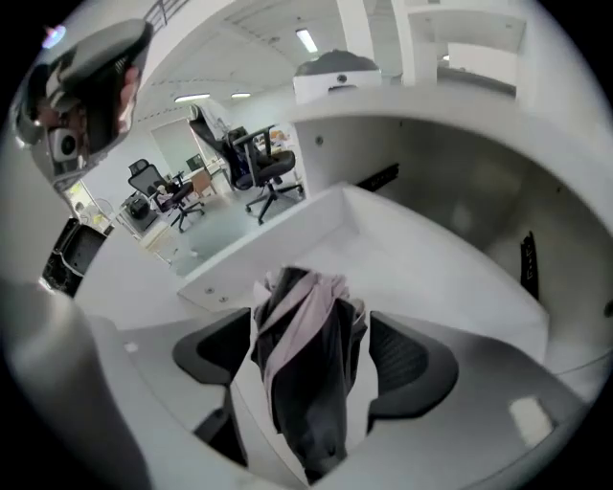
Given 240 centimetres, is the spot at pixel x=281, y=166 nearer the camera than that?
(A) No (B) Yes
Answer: (B) Yes
